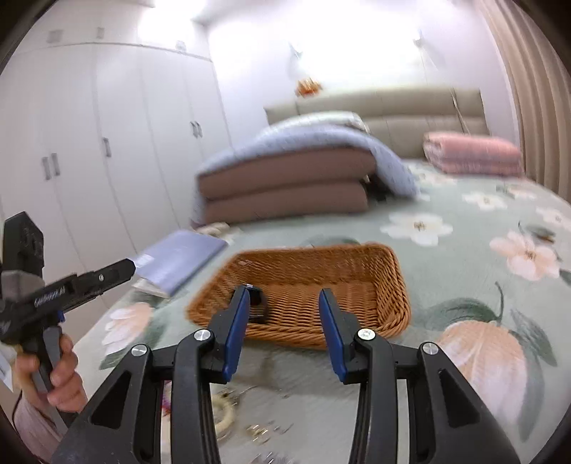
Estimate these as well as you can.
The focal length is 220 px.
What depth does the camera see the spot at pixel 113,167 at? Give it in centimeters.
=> Maybe 95.1 centimeters.
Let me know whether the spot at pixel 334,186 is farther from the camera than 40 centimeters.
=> yes
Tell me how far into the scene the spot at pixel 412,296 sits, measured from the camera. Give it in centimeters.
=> Roughly 29.2 centimeters.
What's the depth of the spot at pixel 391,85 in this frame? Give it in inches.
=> Somewhere near 50.9 inches.
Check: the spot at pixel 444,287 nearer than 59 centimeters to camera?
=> yes
